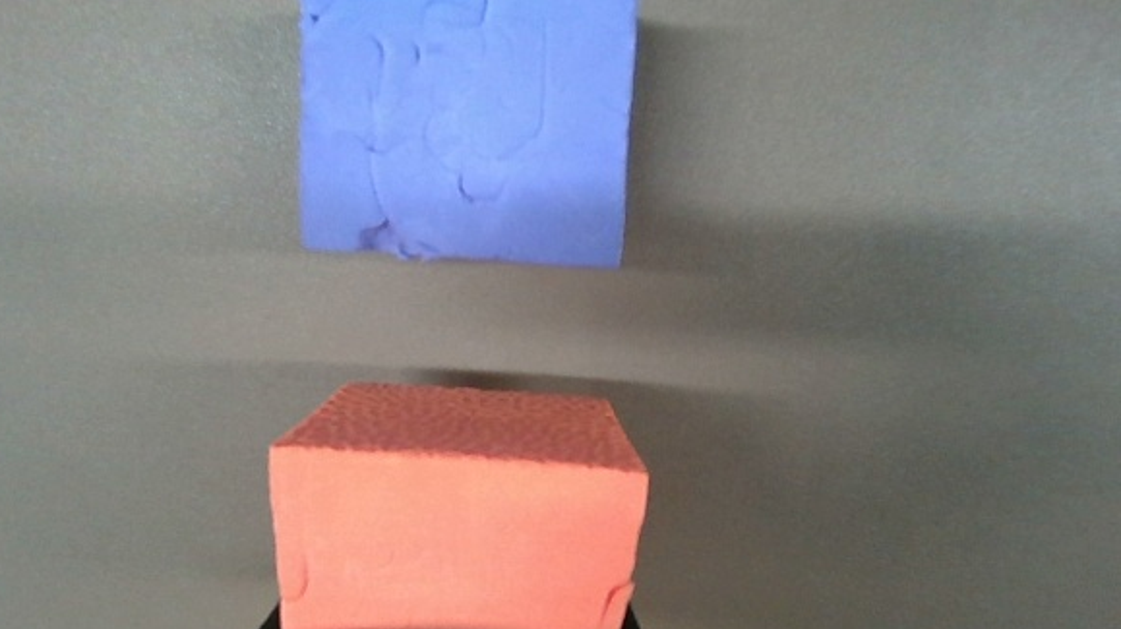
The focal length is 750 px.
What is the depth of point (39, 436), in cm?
22.3
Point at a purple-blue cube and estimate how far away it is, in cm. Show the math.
Location: (465, 93)
Edges: (301, 93), (632, 100)
Apparent size = √((632 − 301)² + (100 − 93)²) = 331 px
True size ≈ 6.0 cm
Depth = focal length × true size ÷ apparent size = 750 × 6.0 ÷ 331 = 13.6 cm
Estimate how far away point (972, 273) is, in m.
0.191
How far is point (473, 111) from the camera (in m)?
0.136
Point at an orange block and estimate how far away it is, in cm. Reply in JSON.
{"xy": [457, 513], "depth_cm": 11.6}
